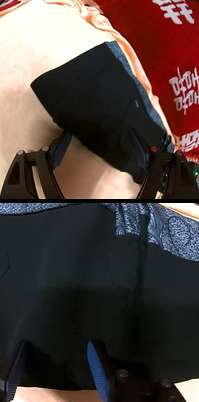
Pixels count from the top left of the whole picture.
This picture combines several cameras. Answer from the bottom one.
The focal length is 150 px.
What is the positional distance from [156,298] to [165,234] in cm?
6.6

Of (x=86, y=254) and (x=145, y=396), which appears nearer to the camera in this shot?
(x=145, y=396)

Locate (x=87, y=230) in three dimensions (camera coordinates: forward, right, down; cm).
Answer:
(13.1, -0.8, -6.6)

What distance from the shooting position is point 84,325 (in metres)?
0.119

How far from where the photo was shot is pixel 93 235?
5.17 inches

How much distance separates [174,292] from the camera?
12.3 centimetres

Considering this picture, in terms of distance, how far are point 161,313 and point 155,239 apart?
0.067 m

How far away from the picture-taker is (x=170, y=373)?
117 mm

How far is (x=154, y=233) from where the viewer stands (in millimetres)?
131

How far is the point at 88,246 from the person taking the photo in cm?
12.9

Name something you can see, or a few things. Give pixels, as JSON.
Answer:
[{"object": "speckled blue waistband", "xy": [184, 236]}]

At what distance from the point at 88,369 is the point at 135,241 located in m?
0.117

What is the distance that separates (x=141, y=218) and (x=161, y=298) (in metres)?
0.078

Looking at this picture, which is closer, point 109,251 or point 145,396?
point 145,396

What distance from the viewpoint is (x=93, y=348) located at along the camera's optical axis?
10.2 centimetres

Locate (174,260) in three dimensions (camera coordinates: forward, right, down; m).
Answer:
(0.130, 0.073, -0.038)

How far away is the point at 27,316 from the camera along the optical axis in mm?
117
